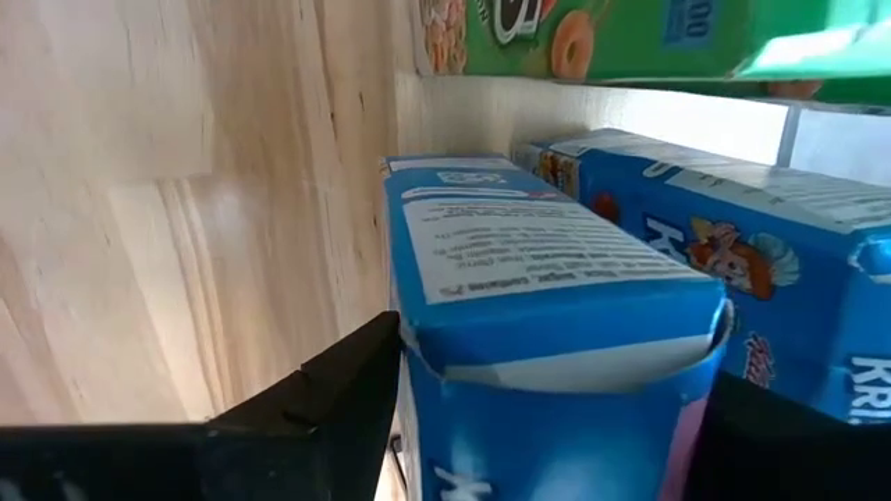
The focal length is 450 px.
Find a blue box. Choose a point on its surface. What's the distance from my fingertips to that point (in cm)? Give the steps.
Where the fingertips would meet: pixel (495, 330), depth ≈ 10.9 cm
Blue box: pixel (558, 320), depth ≈ 6.0 cm
Ahead = object depth - fingertip depth = 6.0 - 10.9 = -4.9 cm
Right of the fingertips ≈ 0.4 cm
Down from the fingertips ≈ -1.0 cm
Total distance = √(ahead² + right² + down²) = √((-4.9)² + 0.4² + (-1.0)²) = 5.0 cm
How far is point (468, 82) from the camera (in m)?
0.16
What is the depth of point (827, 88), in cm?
9.0
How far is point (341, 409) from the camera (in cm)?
6.6
